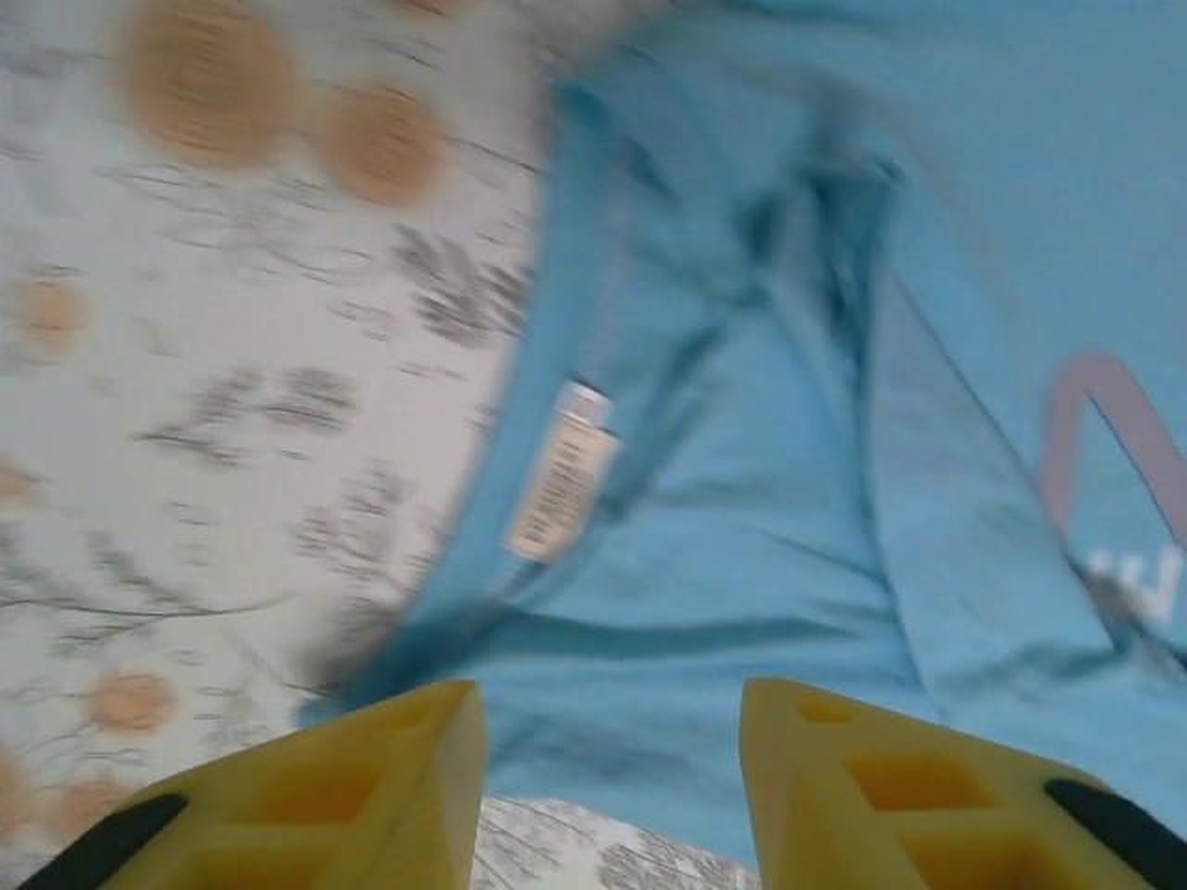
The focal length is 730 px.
Let me know the depth of the collar label at (x=557, y=471). Approximately 19.6 cm.
For a two-finger grasp, how wide is the collar label at (x=557, y=471)? Best guess: 2.0 cm.
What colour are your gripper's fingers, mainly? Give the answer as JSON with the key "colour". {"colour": "yellow"}
Okay, and how long is the collar label at (x=557, y=471)? 5.0 cm, roughly.
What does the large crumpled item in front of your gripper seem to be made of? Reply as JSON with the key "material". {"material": "fabric"}
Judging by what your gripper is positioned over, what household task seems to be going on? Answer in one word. Laundry
